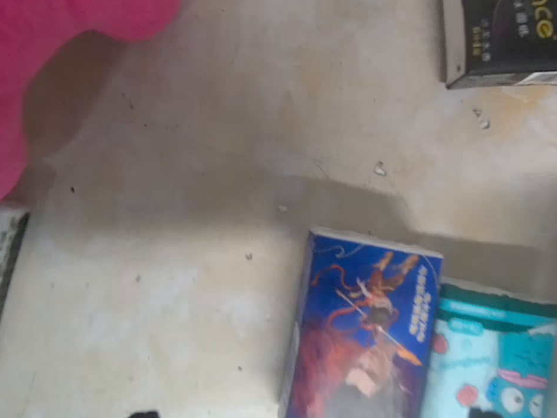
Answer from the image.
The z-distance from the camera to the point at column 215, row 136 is 168 mm.
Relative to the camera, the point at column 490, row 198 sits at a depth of 176 mm.
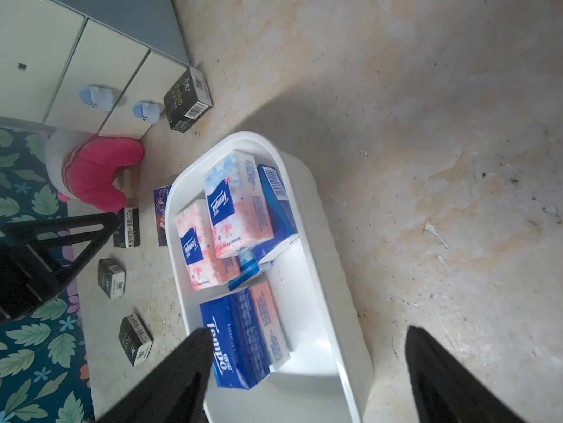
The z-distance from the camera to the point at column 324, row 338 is 224 mm.
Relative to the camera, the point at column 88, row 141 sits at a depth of 370 mm.
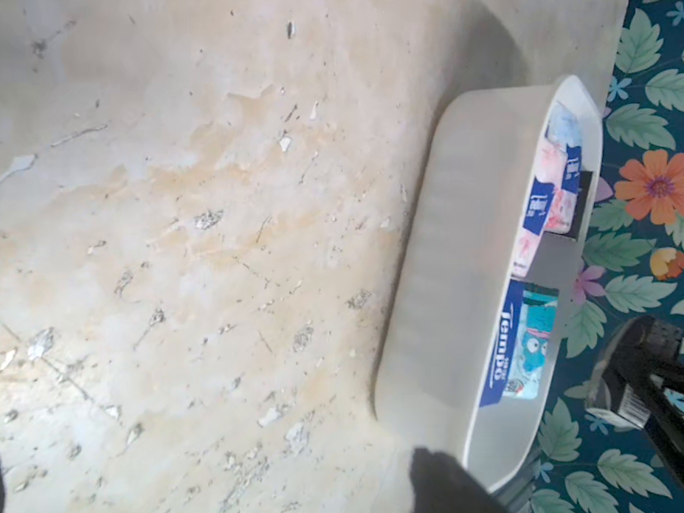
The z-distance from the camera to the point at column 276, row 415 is 262 mm.
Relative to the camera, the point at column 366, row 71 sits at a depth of 260 mm.
